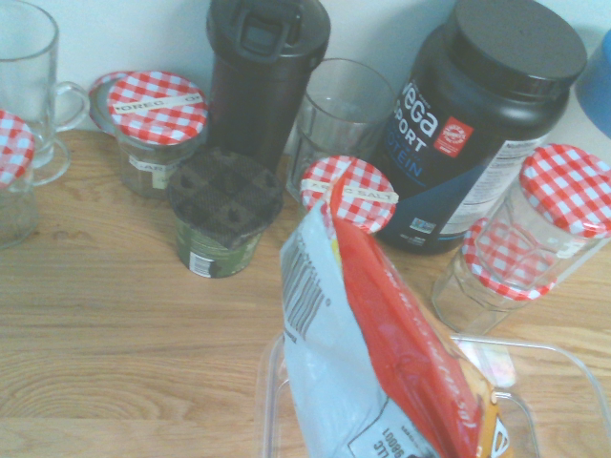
Operator: farther from camera: the spot at pixel (578, 390) or the spot at pixel (18, 421)?
Robot: the spot at pixel (578, 390)
Operator: What distance is the spot at pixel (507, 267) from the camera at?
Robot: 455 mm
Operator: Work out how far the spot at pixel (121, 273) is from the camera's viewpoint.
Robot: 504 mm
